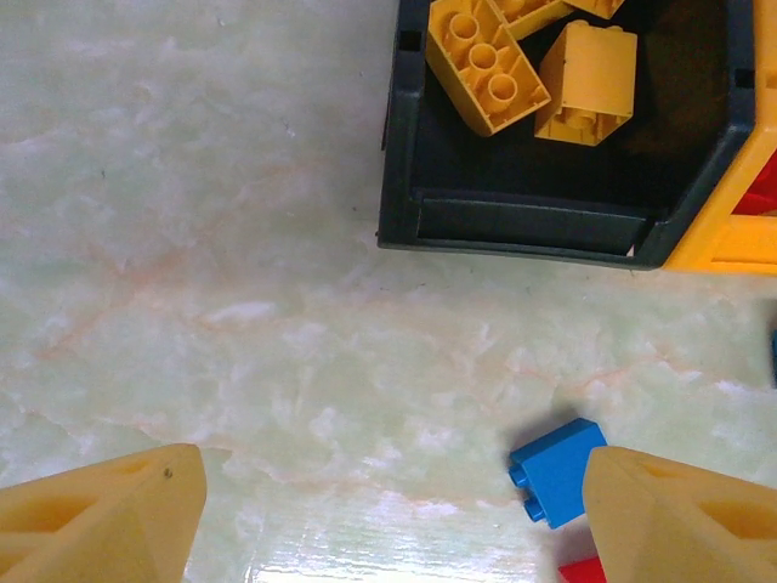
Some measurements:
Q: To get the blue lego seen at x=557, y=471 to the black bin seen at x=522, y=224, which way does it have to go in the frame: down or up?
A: up
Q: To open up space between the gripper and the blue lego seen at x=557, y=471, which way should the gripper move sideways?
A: left
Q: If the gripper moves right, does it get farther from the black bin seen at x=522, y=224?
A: no
